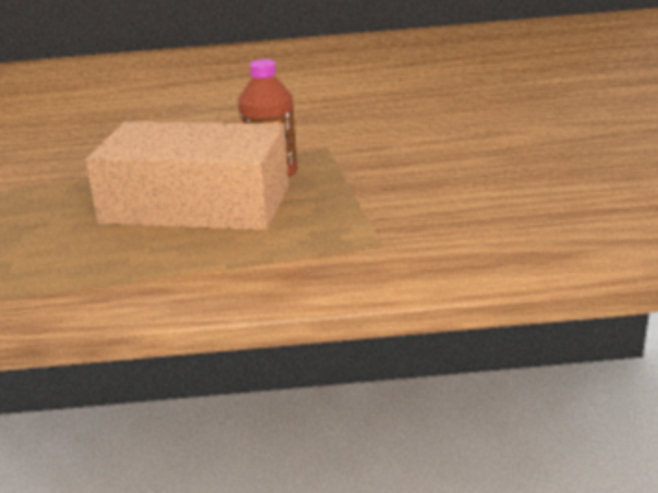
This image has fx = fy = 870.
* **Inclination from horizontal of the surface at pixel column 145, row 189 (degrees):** 90
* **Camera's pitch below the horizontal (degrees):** 29
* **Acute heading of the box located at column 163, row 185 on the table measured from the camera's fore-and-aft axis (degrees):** 79
